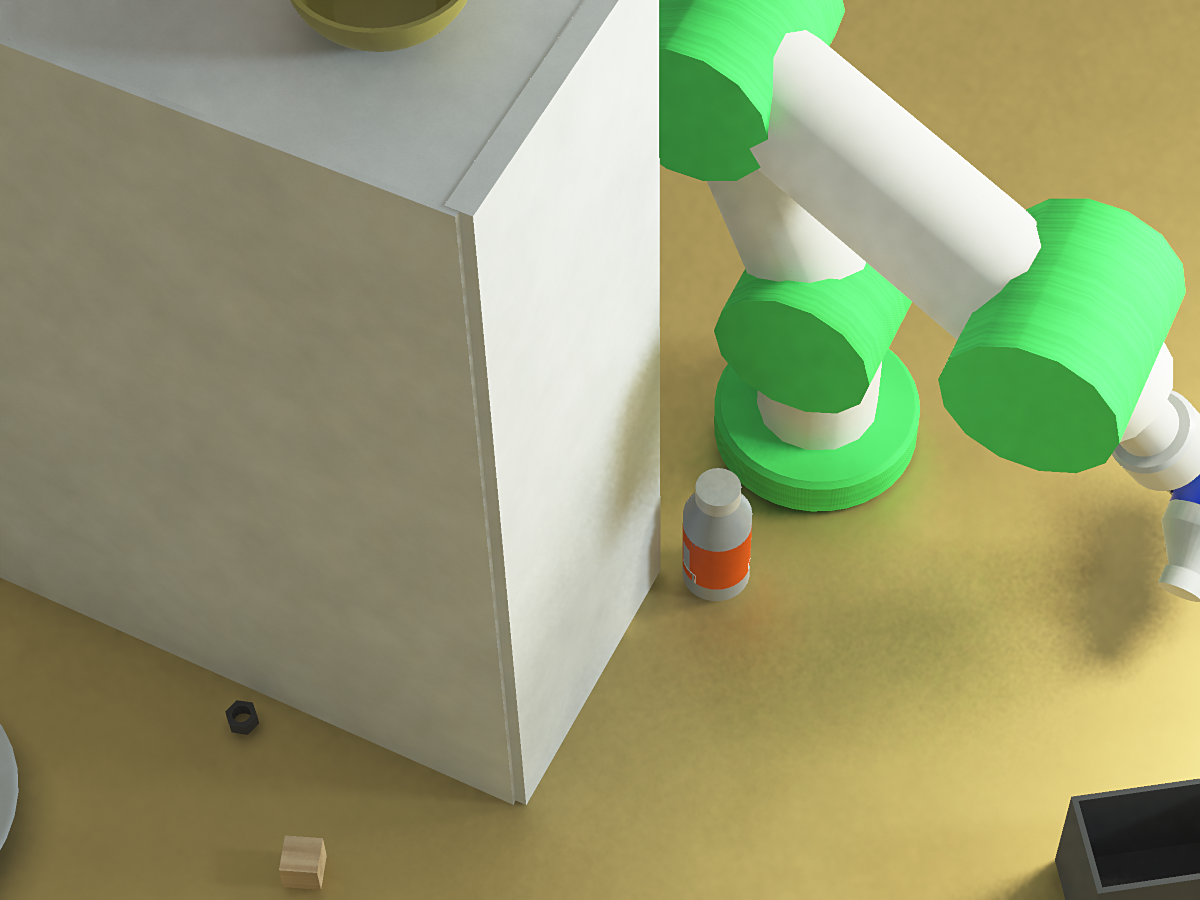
Which object has the greater depth, pixel (432, 302) or the nut seen at (238, 710)? Reply in plain English. Comparing pixel (432, 302) with the nut seen at (238, 710), the object at greater depth is the nut seen at (238, 710).
Need the closer of pixel (91, 166) and the bottle seen at (716, 537) to the camera. Reply in plain English. The nearer to the camera, of pixel (91, 166) and the bottle seen at (716, 537), is pixel (91, 166).
I want to know how far pixel (1095, 832) is from the camera. Reply in plain English. The z-distance from the camera to pixel (1095, 832) is 173 cm.
Is the separation between the block seen at (302, 862) and the camera under 90 cm? Yes or no? no
Estimate how far the bottle seen at (716, 537) lies from the block seen at (302, 862) in the physical scene. Reply in plain English. The 3D distance between the block seen at (302, 862) and the bottle seen at (716, 537) comes to 34 cm.
Length of the straight line joining the nut seen at (238, 710) and pixel (618, 409)? Reply in plain English. Going straight from the nut seen at (238, 710) to pixel (618, 409) covers 37 cm.
Tell me how far into the scene pixel (618, 409) sits, measured from the camera. Reply in plain English. The distance from the camera to pixel (618, 409) is 165 cm.
